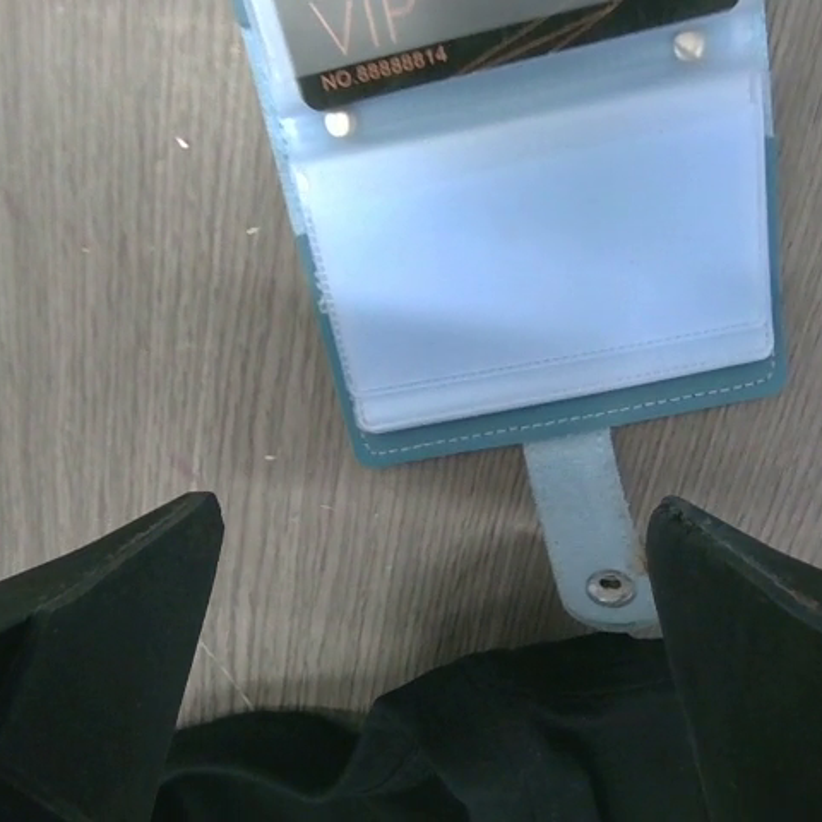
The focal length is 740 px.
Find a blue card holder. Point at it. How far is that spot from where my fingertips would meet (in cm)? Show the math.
Where the fingertips would meet: at (426, 510), depth ≈ 14.9 cm
Blue card holder: at (533, 209), depth ≈ 15.4 cm
Ahead = object depth - fingertip depth = 15.4 - 14.9 = 0.5 cm
Right of the fingertips ≈ 2.2 cm
Down from the fingertips ≈ -6.2 cm
Straight-line distance = √(ahead² + right² + down²) = √(0.5² + 2.2² + (-6.2)²) = 6.6 cm
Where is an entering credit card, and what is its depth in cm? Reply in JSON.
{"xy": [372, 47], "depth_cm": 14.1}
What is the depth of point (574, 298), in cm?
16.1
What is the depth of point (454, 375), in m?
0.168
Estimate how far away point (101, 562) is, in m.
0.104
